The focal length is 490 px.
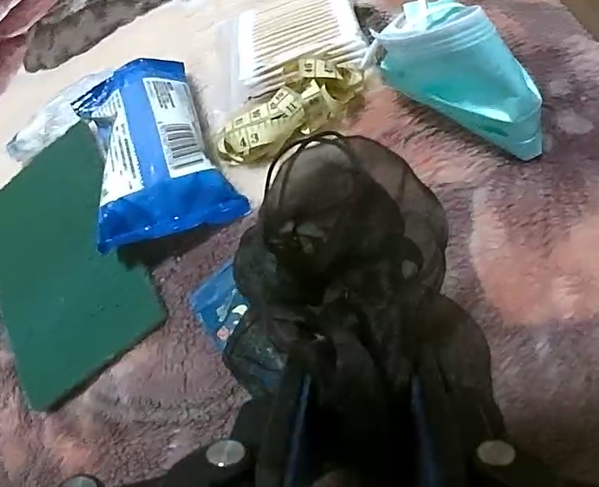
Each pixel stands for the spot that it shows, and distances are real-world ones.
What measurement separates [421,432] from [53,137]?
12.38 inches

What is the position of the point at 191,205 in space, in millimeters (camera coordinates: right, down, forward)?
(-51, -18, 225)

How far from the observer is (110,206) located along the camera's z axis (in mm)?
219

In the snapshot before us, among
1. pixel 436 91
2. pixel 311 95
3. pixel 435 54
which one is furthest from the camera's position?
pixel 311 95

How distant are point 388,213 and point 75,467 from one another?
0.19 meters

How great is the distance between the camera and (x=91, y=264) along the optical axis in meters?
0.24

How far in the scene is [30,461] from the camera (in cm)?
20.6

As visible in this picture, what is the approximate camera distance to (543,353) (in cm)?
14.9

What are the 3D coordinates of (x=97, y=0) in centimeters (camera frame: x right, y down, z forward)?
(-22.7, -26.2, 45.1)

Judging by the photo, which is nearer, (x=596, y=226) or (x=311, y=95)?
(x=596, y=226)

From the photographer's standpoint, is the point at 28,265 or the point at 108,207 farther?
the point at 28,265

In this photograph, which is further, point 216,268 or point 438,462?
point 216,268

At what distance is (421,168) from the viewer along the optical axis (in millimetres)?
204

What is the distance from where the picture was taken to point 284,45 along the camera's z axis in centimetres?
25.6

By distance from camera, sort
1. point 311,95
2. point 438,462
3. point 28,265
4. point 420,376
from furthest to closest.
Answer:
point 28,265 > point 311,95 > point 420,376 > point 438,462

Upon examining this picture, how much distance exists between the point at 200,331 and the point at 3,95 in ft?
1.42

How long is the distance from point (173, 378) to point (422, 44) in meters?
0.17

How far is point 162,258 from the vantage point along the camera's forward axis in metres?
0.24

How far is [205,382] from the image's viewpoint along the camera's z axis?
20.1cm

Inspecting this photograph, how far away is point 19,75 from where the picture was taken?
464 mm

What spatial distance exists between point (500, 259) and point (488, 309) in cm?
2.1

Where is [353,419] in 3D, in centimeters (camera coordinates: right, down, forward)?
(1.1, 3.8, 9.9)

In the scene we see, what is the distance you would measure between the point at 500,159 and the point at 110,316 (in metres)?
0.20
